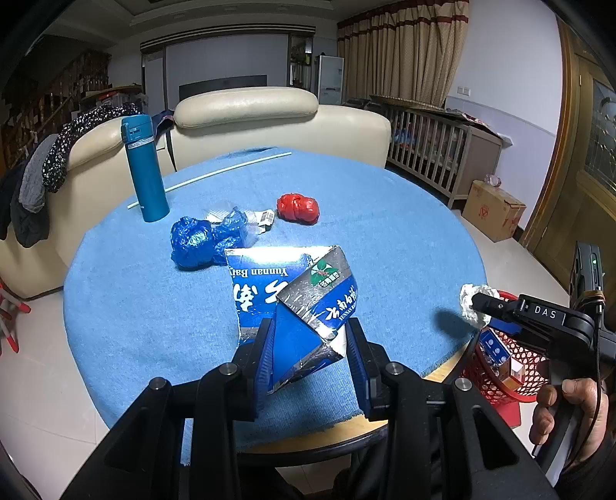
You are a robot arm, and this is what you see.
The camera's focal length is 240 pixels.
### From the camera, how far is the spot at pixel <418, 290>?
29.3 centimeters

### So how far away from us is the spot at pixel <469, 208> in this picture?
172.4 centimeters

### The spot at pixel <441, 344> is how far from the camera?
22.7 centimeters

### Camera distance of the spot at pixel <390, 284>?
30.1 centimeters

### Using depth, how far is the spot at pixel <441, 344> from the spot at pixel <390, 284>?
10.7 centimeters

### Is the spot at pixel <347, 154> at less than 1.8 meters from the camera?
yes

